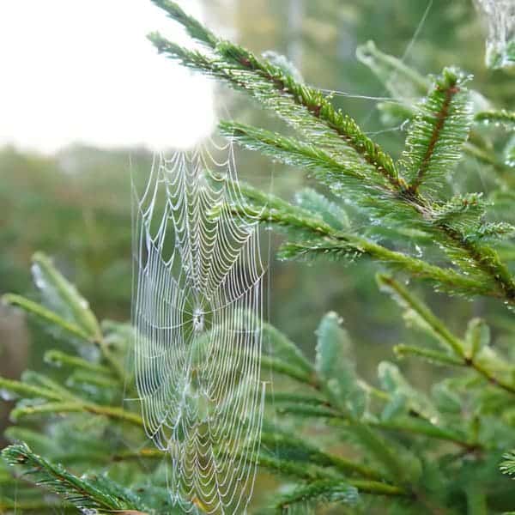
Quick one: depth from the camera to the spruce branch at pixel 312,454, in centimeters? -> 61.4 centimeters
